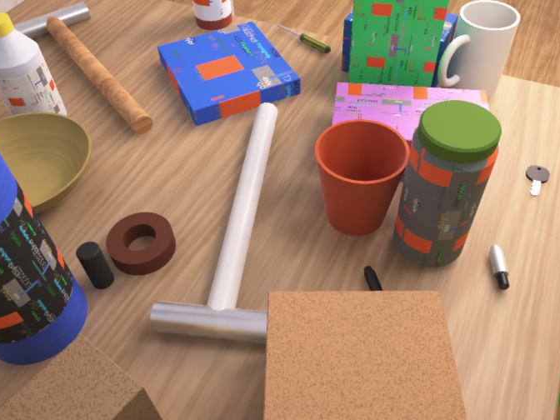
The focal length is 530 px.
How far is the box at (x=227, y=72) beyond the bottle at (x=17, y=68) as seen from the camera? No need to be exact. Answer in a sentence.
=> The box at (x=227, y=72) is farther from the camera than the bottle at (x=17, y=68) by 93 millimeters.
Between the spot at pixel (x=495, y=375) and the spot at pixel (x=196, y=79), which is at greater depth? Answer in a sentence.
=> Of the spot at pixel (x=495, y=375) and the spot at pixel (x=196, y=79), the more remote from the camera is the spot at pixel (x=196, y=79).
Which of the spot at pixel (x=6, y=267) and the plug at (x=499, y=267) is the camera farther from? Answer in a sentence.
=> Out of the spot at pixel (x=6, y=267) and the plug at (x=499, y=267), the one further from the camera is the plug at (x=499, y=267).
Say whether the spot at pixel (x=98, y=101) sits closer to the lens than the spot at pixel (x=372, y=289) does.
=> no
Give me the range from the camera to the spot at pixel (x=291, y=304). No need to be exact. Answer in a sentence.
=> From the viewpoint of this photo, the spot at pixel (x=291, y=304) is 365 millimeters away.
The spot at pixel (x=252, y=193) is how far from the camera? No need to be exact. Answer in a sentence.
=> The distance between the lens and the spot at pixel (x=252, y=193) is 536 millimeters.
